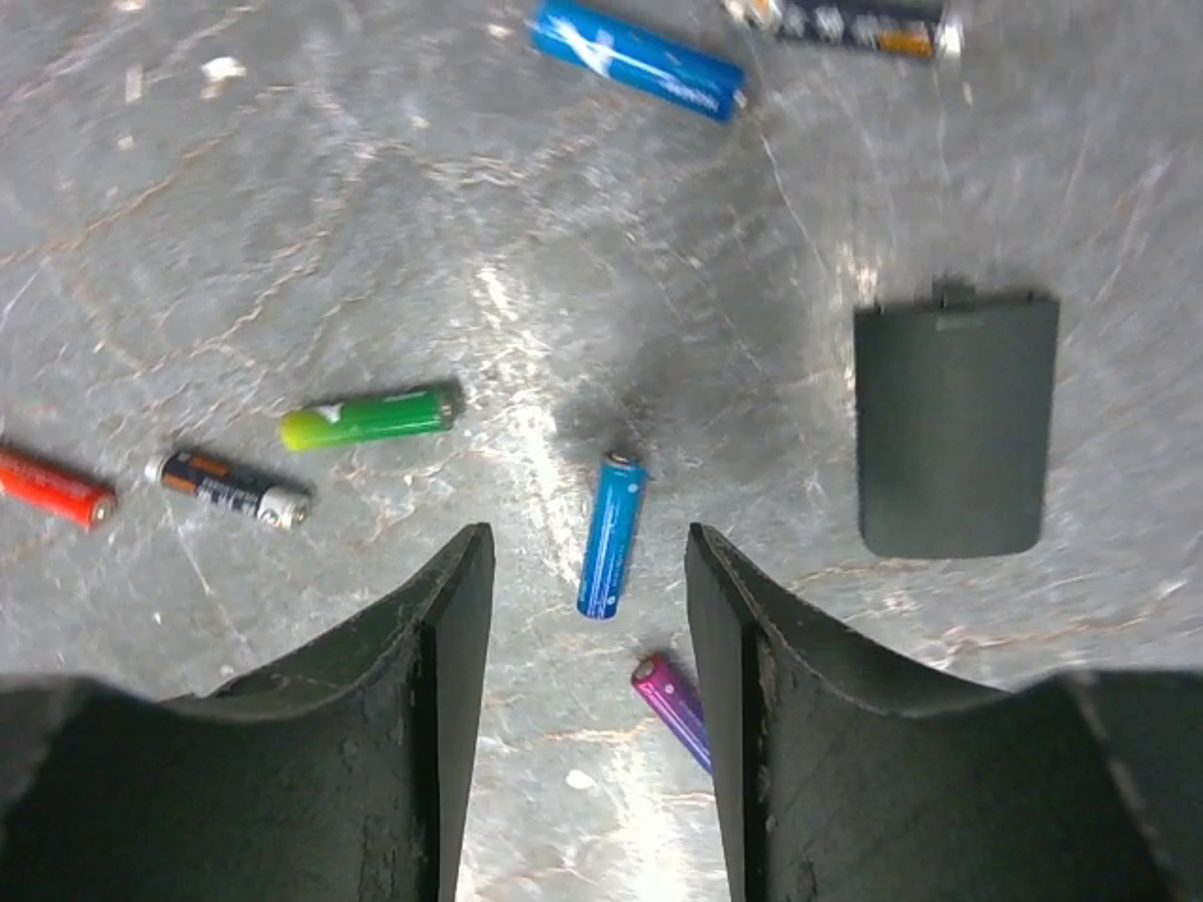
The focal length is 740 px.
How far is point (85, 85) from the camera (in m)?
0.168
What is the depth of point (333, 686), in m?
0.074
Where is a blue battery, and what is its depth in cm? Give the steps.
Location: (613, 534)
Edges: (594, 619), (627, 453)
Size in the image = √((627 - 594)² + (619 - 453)²) = 169 px
True size ≈ 4.3 cm
Distance = focal length × true size / size in the image = 740 × 4.3 / 169 = 18.8 cm
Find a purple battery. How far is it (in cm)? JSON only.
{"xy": [673, 703], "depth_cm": 18.8}
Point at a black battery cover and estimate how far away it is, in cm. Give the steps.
Location: (953, 427)
Edges: (956, 301), (956, 557)
Size in the image = 557 - 301 = 256 px
True size ≈ 5.7 cm
Distance = focal length × true size / size in the image = 740 × 5.7 / 256 = 16.5 cm
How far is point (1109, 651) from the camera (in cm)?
17.1
